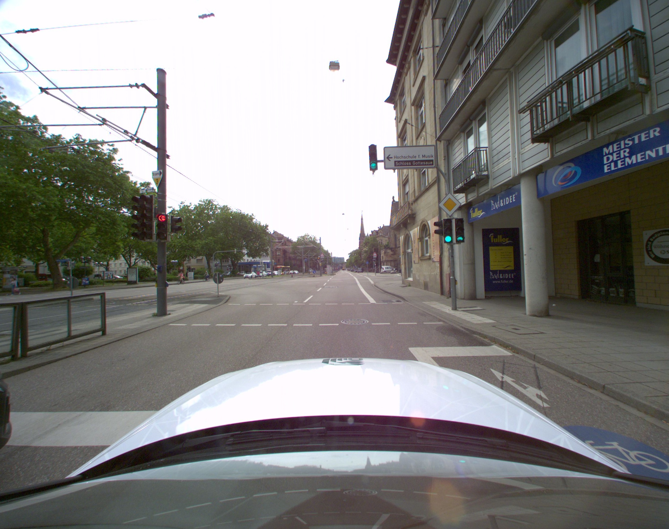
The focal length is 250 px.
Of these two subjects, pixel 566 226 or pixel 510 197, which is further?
pixel 566 226

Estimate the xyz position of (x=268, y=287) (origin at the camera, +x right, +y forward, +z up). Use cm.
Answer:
(-584, 2068, -200)

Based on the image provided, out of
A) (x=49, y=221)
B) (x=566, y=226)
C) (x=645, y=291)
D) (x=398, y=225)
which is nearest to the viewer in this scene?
(x=645, y=291)

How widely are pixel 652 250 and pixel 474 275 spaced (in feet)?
15.6

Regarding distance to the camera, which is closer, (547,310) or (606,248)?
(547,310)

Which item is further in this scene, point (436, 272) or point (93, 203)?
point (93, 203)

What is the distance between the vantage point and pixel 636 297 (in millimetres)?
7631

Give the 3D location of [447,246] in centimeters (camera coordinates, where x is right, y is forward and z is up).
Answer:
(484, 1124, 71)

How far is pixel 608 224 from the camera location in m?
10.5

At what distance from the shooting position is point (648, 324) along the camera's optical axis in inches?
214

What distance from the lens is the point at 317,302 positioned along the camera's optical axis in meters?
11.2

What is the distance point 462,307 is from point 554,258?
5.26 meters

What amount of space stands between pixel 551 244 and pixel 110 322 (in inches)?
629

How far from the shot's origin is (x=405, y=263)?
1953 cm

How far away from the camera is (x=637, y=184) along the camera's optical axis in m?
7.51

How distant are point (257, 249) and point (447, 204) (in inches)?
2861

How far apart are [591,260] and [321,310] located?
10.4 metres

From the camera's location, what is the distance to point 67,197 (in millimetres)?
24654

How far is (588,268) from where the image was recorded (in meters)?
9.50

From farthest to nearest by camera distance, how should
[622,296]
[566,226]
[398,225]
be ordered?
[398,225] → [566,226] → [622,296]

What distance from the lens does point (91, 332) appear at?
212 inches

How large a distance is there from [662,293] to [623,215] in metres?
2.77

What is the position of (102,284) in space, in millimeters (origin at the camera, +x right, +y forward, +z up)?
(-34016, 35920, -3032)
